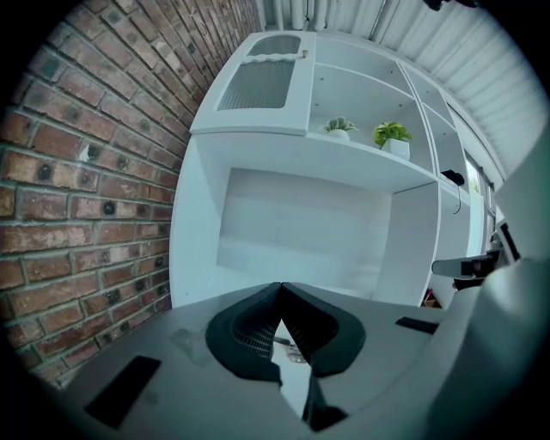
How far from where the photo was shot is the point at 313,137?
246 millimetres

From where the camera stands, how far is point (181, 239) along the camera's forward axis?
0.30 metres

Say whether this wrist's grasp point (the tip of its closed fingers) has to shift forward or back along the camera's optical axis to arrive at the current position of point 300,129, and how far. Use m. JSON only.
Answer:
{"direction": "forward", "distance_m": 0.122}

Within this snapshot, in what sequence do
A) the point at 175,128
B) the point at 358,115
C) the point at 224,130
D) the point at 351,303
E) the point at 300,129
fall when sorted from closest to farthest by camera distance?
1. the point at 351,303
2. the point at 300,129
3. the point at 224,130
4. the point at 175,128
5. the point at 358,115

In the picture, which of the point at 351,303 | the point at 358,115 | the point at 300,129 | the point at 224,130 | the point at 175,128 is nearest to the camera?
the point at 351,303

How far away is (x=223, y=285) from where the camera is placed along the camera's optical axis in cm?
48.6

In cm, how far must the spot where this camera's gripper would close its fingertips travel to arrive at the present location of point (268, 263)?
49.0

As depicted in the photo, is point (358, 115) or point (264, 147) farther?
point (358, 115)

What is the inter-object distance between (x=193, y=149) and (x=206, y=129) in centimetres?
6.5

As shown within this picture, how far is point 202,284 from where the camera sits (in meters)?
0.41

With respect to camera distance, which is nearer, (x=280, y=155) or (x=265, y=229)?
(x=280, y=155)

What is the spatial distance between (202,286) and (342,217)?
645 mm

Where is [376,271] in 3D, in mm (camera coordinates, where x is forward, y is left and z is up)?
(535, -497, -258)

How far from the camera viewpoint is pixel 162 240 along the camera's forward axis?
364mm

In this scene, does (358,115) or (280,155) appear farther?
(358,115)

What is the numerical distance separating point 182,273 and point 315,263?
0.51m

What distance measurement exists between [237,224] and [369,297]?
2.210 ft

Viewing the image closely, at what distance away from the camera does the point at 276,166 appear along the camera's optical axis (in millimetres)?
437

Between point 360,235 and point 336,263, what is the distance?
0.17 metres

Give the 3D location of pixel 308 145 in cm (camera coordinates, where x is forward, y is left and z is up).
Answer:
(27.9, -7.2, 17.5)

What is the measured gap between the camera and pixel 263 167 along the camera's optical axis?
46.6 cm

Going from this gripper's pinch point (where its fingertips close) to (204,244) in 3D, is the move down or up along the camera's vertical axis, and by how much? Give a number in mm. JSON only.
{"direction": "down", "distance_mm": 32}

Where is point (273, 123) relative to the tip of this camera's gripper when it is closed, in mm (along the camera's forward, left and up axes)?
(126, 16, 256)

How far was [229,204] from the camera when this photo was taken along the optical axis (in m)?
0.59

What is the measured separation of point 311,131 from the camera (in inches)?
19.17

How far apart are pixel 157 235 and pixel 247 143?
409 mm

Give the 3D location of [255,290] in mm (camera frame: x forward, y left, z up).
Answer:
(93, 17, -56)
